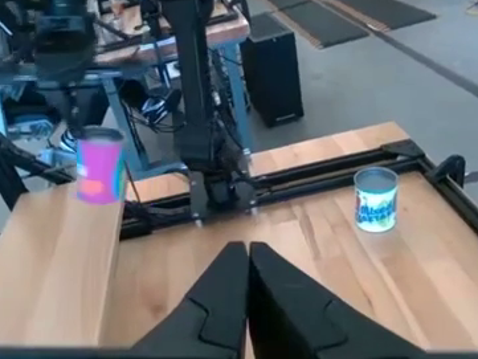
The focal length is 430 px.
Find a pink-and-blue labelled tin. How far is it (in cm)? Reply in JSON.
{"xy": [99, 143], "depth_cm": 54.9}
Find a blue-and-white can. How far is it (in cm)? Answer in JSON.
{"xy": [376, 179], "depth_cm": 67.5}
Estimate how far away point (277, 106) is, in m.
2.768
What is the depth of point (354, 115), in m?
2.712
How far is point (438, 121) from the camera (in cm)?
246.0
